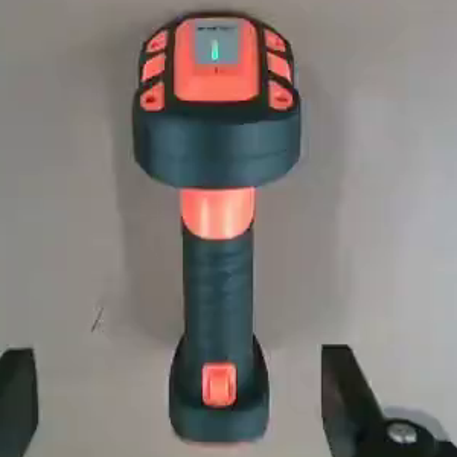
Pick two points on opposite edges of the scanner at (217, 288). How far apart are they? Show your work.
Physical size ≈ 19.2 cm
Edges: (217, 12), (217, 442)
Size in the image = 442 - 12 = 430 px
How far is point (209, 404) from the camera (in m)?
0.259
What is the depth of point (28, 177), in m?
0.314
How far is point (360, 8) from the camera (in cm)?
29.4
